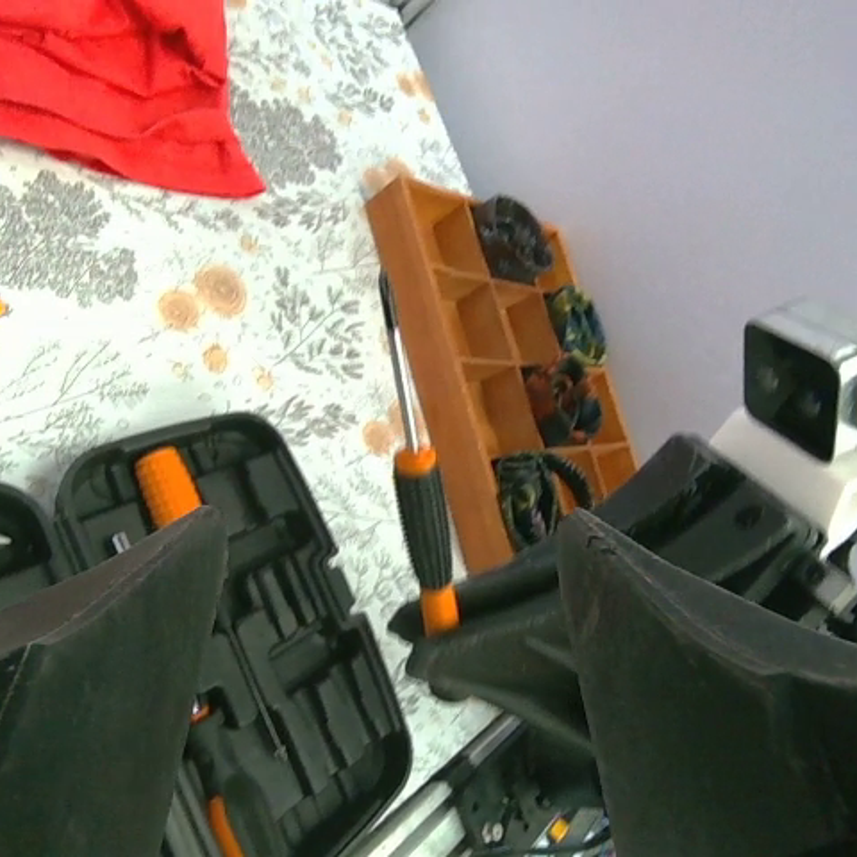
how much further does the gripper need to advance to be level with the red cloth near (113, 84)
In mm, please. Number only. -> 393
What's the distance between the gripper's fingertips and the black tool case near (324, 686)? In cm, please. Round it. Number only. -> 30
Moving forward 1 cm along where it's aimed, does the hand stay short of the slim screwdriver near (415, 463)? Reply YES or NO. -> YES
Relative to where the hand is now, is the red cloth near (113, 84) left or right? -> left
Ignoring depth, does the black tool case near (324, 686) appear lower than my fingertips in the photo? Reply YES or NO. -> YES
